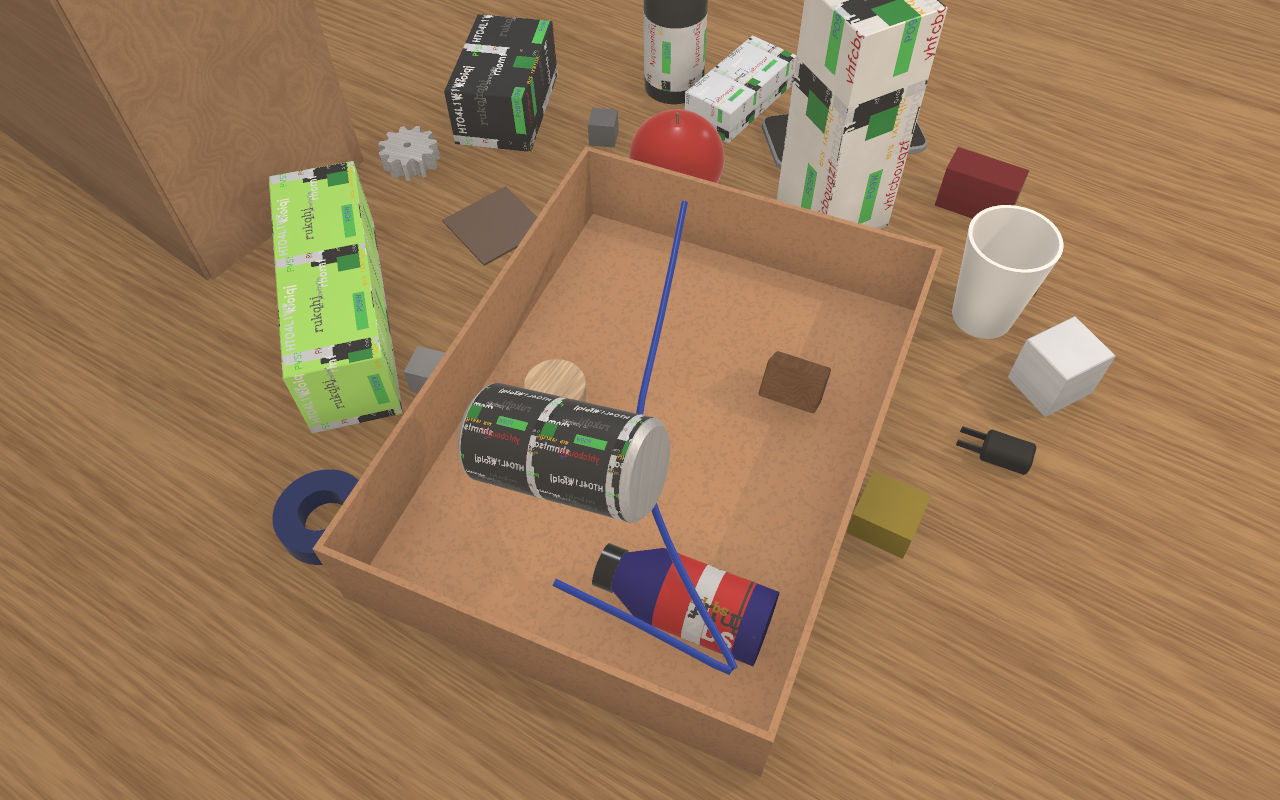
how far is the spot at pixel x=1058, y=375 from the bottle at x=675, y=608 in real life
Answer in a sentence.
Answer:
The actual distance between the bottle at x=675, y=608 and the spot at pixel x=1058, y=375 is close to 33.3 centimeters.
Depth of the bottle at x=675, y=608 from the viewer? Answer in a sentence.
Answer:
In this image, the depth of the bottle at x=675, y=608 is roughly 60.9 centimeters.
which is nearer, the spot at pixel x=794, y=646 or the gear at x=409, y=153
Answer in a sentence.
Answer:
Of the spot at pixel x=794, y=646 and the gear at x=409, y=153, the lower depth value goes to the spot at pixel x=794, y=646.
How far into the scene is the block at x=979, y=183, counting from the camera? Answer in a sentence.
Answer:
The z-distance from the camera to the block at x=979, y=183 is 83.1 centimeters.
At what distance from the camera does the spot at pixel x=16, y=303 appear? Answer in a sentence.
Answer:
Relative to the camera, the spot at pixel x=16, y=303 sits at a depth of 82.0 centimeters.
